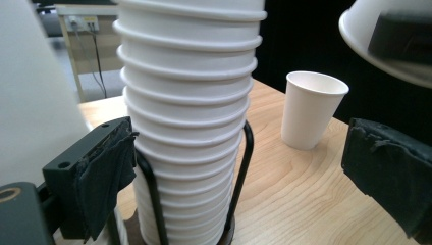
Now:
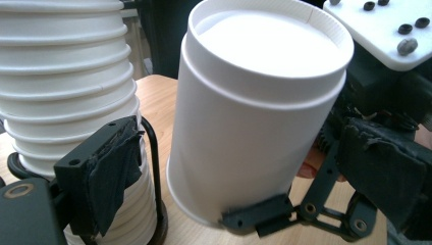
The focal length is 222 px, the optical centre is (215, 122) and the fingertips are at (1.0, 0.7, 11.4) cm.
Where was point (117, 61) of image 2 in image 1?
[246, 50]
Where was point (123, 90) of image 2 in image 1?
[241, 85]
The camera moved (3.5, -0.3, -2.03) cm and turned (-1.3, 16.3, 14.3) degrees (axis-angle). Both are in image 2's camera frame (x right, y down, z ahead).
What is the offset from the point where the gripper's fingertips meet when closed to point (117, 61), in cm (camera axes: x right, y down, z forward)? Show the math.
In image 1: (246, 50)
Lens distortion: small
Without the rotation = (246, 50) rotated by (1.3, -16.3, -14.3) degrees = (163, 46)
Parallax in x = 163 − 117 = 46 px
Pixels from centre = 163 − 215 = -52 px
Depth = (focal length × move right − pixels from centre × move ahead) / parallax = (222 × 3.5 − (-52) × (-2.03)) / 46 = (777 − 105.56) / 46 = 671.44 / 46 = 14.6 cm
Right of the camera = (x − centre x) × depth / focal length = (117 − 215) × 14.6 / 222 = -6.4 cm
Down from the camera = (y − centre y) × depth / focal length = (61 − 122) × 14.6 / 222 = -4.0 cm
Offset = (right, down, depth) − fingertips = (-6.4, -4.0, 14.6) − (1.0, 0.7, 11.4) = (-7.4, -4.7, 3.2) cm
If I closed now, would that point be between the fingertips? no
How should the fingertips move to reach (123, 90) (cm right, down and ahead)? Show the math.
In image 1: (241, 85)
Lens distortion: small
Without the rotation = (241, 85) rotated by (1.3, -16.3, -14.3) degrees = (167, 82)
Parallax in x = 167 − 123 = 44 px
Pixels from centre = 167 − 215 = -48 px
Depth = (focal length × move right − pixels from centre × move ahead) / parallax = (222 × 3.5 − (-48) × (-2.03)) / 44 = (777 − 97.44) / 44 = 679.56 / 44 = 15.4 cm
Right of the camera = (x − centre x) × depth / focal length = (123 − 215) × 15.4 / 222 = -6.4 cm
Down from the camera = (y − centre y) × depth / focal length = (90 − 122) × 15.4 / 222 = -2.2 cm
Offset = (right, down, depth) − fingertips = (-6.4, -2.2, 15.4) − (1.0, 0.7, 11.4) = (-7.4, -2.9, 4.0) cm
If I closed now, would that point be between the fingertips? no
